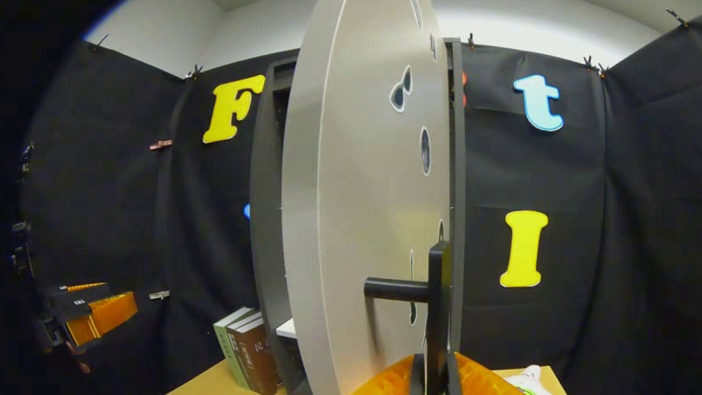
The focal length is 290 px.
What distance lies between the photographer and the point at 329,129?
0.348 ft

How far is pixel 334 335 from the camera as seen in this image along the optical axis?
9.9 cm

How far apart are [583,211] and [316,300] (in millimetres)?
1073

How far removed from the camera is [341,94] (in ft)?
0.369

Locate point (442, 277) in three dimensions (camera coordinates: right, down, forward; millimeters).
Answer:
(36, 36, 103)

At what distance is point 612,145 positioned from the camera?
0.703 metres

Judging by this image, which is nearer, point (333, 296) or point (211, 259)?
point (333, 296)

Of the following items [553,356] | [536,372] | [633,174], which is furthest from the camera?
[553,356]

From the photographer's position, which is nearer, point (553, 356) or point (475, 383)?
point (475, 383)

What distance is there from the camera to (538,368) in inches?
20.46

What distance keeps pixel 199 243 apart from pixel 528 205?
117.2cm

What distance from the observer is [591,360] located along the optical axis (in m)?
0.606

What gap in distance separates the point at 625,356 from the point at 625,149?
86.1 cm

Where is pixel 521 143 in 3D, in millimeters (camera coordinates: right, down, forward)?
(570, -230, 825)

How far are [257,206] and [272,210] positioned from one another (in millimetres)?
40

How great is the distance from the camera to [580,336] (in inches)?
28.61

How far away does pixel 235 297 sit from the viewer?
90.6 centimetres

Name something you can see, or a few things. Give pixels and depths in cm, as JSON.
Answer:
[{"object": "black door handle", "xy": [437, 318], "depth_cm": 10.0}]
